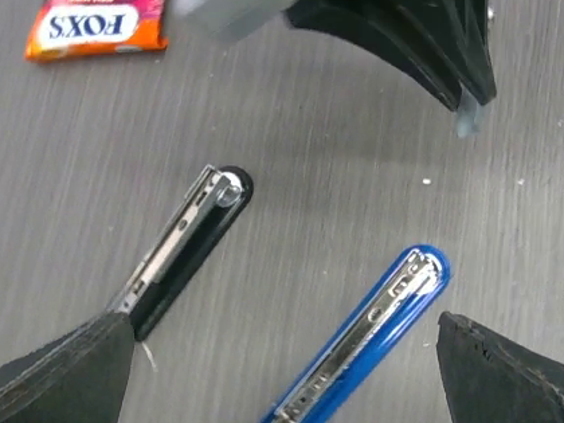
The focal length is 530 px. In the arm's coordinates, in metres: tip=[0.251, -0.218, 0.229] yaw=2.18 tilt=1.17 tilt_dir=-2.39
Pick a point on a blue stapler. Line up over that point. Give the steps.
Blue stapler: at (314, 400)
Going straight down, the gripper lands at: (389, 372)
Offset right in the picture ≈ -0.043 m
Offset up in the picture ≈ -0.018 m
Picture right, in the arm's axes = (cos(yaw), sin(yaw)) = (cos(2.18), sin(2.18)) = (-0.572, 0.820)
Picture up, in the arm's axes = (-sin(yaw), cos(yaw)) = (-0.820, -0.572)
Move = offset right × picture right + offset up × picture up = -0.043 × (-0.572, 0.820) + (-0.018) × (-0.820, -0.572) = (0.039, -0.025) m
Goal = tip + move = (0.251, -0.218) + (0.039, -0.025) = (0.290, -0.243) m
Length of the move = √(0.039² + (-0.025)²) = 0.046 m
Already lined up (within 0.02 m)? 0.046 ≥ 0.02, so no
